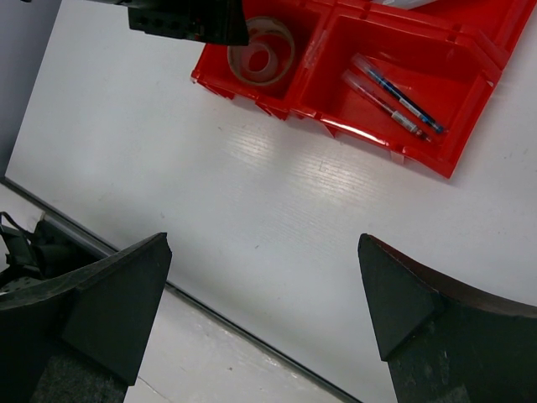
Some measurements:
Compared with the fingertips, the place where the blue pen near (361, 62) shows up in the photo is higher.
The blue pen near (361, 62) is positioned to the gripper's right.
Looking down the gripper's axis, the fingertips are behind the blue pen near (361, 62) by 307 millimeters.
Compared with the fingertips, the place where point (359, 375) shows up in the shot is lower.
